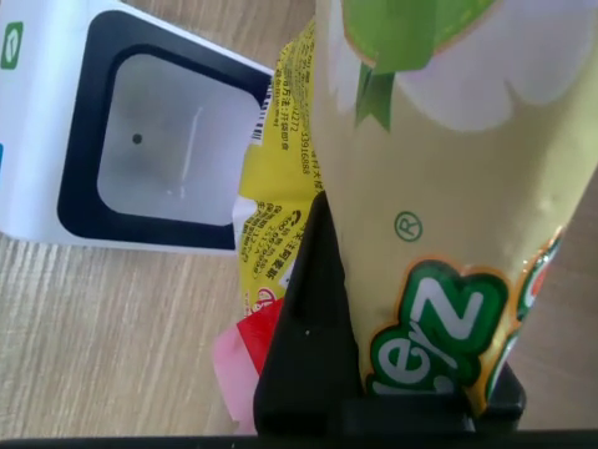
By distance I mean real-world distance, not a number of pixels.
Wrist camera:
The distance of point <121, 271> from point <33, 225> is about 79 millimetres.
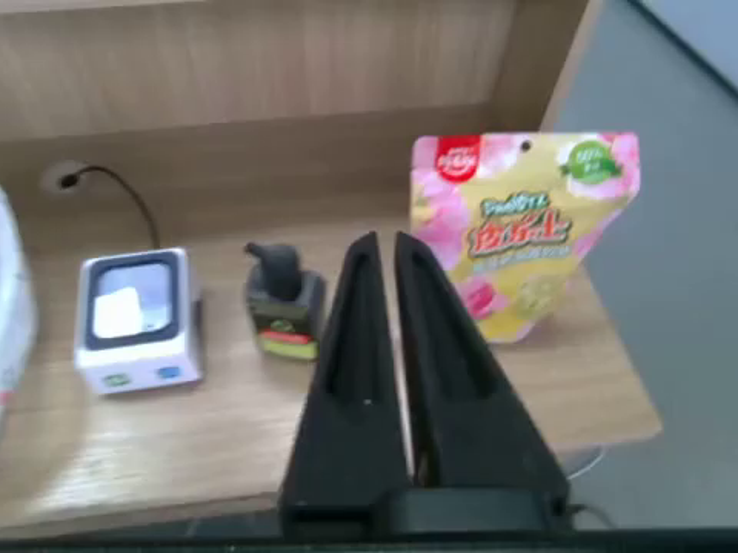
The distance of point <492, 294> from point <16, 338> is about 397 millimetres.
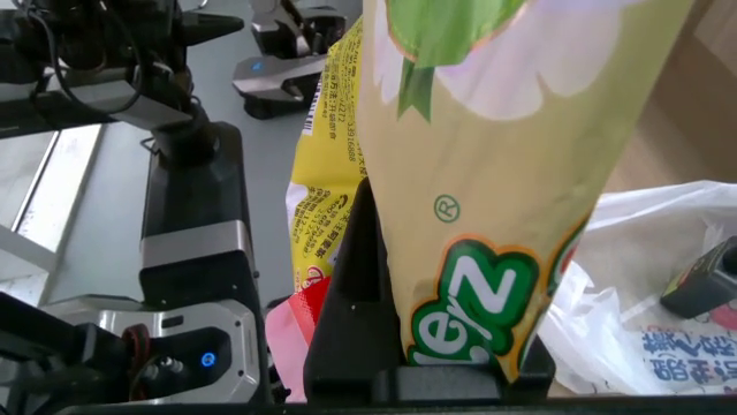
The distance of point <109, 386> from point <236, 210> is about 251 millimetres.
